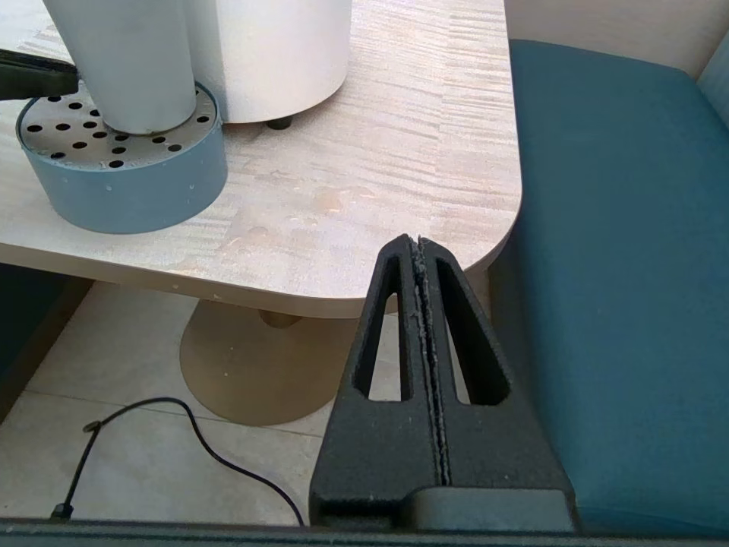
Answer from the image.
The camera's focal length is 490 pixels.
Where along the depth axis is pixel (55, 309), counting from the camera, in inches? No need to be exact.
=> 38
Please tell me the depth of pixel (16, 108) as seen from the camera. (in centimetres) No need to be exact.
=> 39
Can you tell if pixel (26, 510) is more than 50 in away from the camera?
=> no
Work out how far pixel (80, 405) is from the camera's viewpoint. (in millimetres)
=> 935
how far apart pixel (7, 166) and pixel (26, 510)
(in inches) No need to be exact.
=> 30
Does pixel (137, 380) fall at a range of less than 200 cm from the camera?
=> yes
